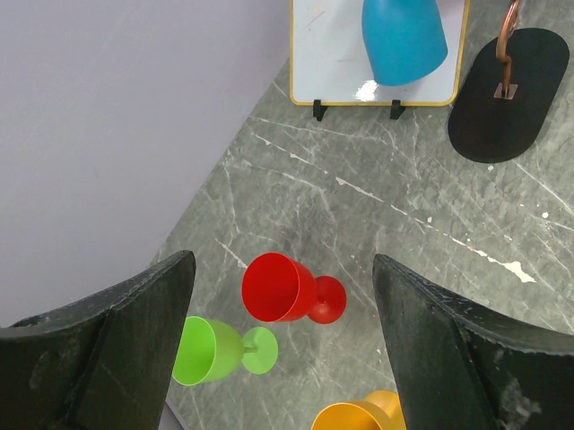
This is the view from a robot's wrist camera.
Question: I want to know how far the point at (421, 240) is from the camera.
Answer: ~517 millimetres

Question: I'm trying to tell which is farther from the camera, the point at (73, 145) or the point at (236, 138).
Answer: the point at (236, 138)

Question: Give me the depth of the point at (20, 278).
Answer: ~591 millimetres

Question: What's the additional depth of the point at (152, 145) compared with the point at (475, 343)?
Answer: ~575 millimetres

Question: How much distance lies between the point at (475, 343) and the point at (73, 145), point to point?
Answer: ~626 millimetres

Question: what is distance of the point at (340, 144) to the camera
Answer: ~635 millimetres

